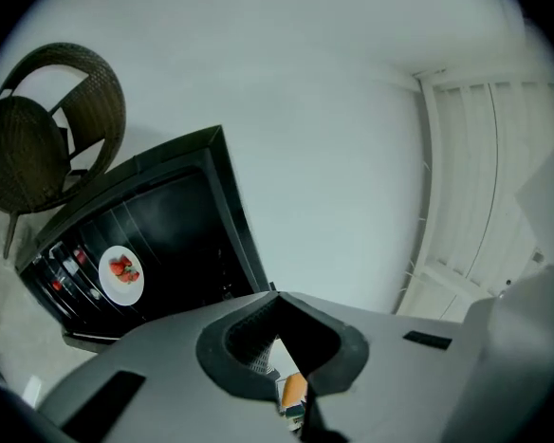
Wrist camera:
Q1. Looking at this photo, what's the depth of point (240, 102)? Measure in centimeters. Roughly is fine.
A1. Roughly 57 cm.

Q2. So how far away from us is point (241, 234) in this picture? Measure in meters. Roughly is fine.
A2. Depth: 0.20 m.

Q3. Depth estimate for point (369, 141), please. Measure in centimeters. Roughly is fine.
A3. 79 cm or so.

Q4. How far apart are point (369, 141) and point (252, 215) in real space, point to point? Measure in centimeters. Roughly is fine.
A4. It's about 90 cm.

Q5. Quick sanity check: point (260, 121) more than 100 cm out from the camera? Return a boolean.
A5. false

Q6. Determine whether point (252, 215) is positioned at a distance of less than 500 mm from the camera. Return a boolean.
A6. false

